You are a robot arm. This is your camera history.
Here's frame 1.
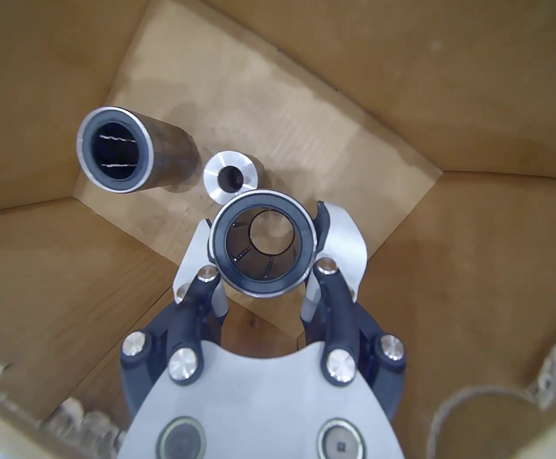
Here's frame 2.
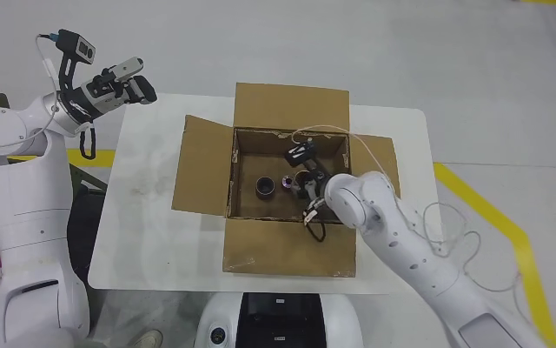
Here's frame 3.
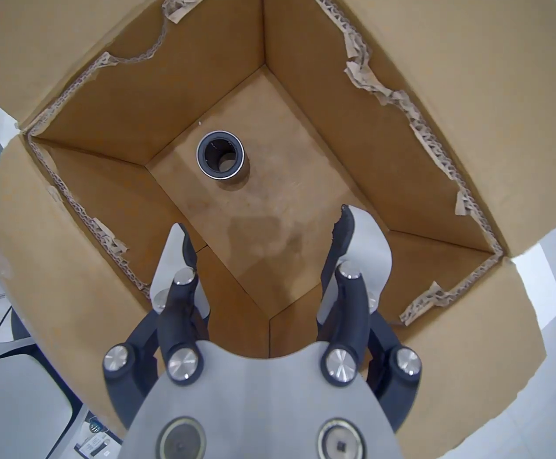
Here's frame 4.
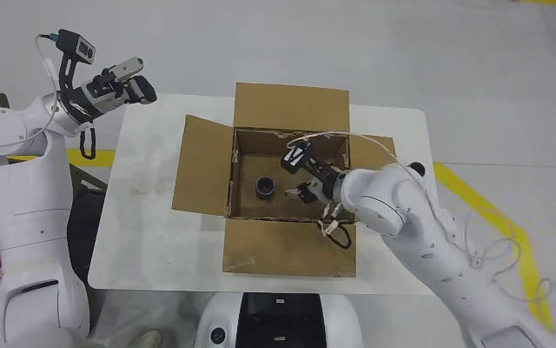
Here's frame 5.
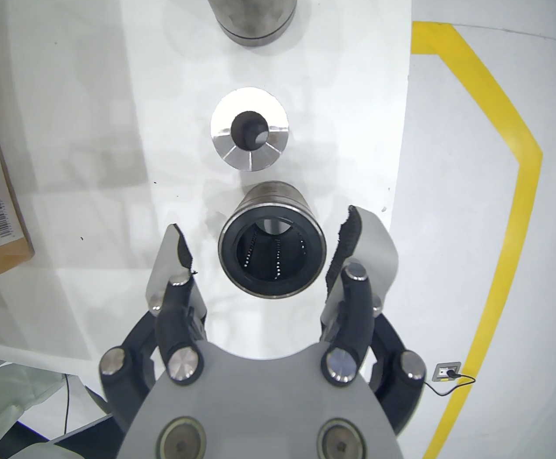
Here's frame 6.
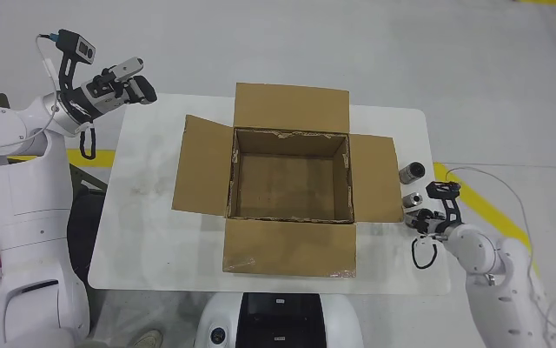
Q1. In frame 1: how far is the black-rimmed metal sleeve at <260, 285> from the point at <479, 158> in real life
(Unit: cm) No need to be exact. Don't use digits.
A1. Fifteen centimetres

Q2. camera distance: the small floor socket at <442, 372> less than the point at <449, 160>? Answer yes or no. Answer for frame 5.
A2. No

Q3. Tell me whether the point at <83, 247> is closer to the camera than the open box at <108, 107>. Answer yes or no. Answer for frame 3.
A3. Yes

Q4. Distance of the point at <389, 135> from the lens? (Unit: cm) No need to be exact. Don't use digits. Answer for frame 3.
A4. Seventeen centimetres

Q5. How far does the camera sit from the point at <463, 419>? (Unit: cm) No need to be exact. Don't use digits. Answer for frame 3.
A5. Seventeen centimetres

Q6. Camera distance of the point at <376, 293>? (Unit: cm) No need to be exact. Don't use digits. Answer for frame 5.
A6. Nine centimetres

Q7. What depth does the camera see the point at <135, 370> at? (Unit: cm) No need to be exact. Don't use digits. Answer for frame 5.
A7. Seven centimetres

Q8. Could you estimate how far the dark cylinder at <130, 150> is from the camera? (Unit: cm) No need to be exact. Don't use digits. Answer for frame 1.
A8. Fifteen centimetres

